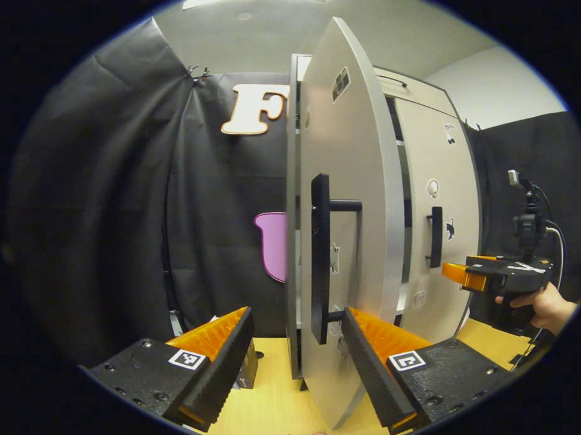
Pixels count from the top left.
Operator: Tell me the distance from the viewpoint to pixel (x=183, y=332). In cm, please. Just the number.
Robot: 57.3
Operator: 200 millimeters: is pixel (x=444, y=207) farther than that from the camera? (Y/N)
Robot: Y
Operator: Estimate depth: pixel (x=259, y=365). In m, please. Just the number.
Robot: 0.514
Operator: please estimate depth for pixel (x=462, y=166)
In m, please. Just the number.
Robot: 0.381
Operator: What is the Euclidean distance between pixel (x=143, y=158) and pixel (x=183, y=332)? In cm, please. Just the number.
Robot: 70.8
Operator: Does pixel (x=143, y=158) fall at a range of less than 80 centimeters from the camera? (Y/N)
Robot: Y
